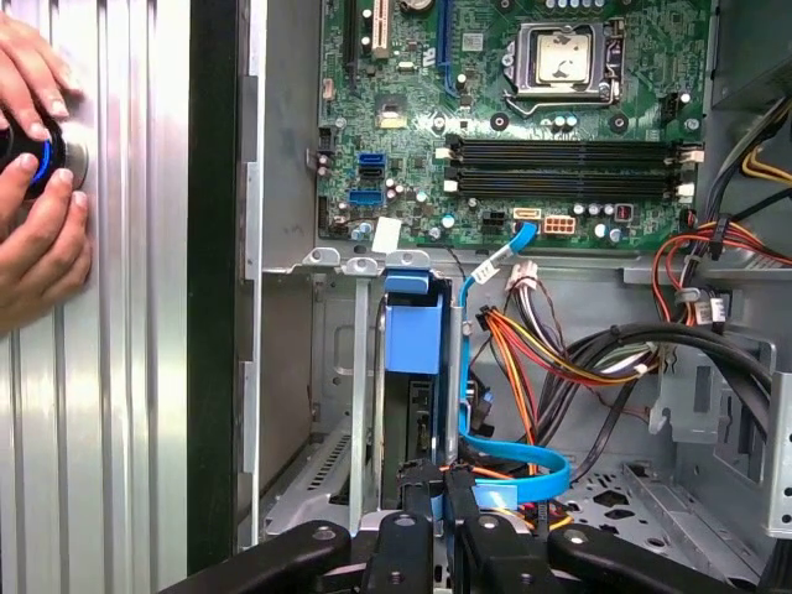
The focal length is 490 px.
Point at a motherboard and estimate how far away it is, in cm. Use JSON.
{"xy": [477, 118], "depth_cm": 32.7}
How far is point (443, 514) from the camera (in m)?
0.147
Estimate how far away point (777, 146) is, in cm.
31.3
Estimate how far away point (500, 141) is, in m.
0.322
